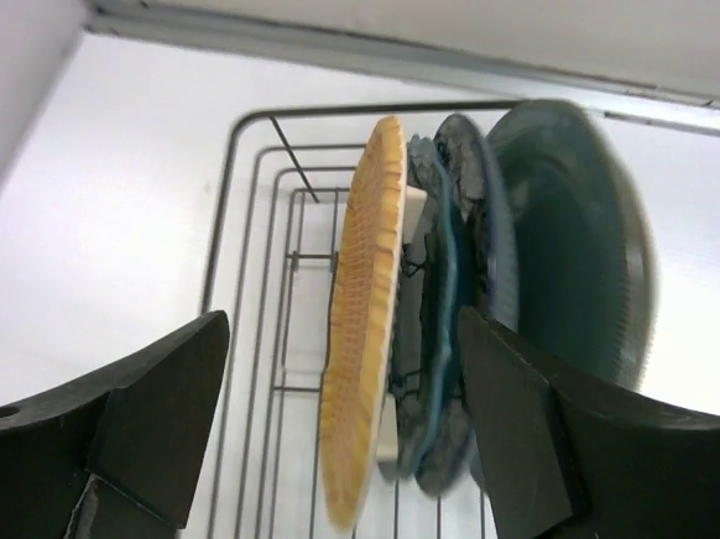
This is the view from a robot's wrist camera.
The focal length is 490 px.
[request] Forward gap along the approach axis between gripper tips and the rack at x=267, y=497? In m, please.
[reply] 0.018 metres more.
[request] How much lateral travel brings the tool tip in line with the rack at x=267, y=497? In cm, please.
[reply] Looks like 6.6 centimetres to the left.
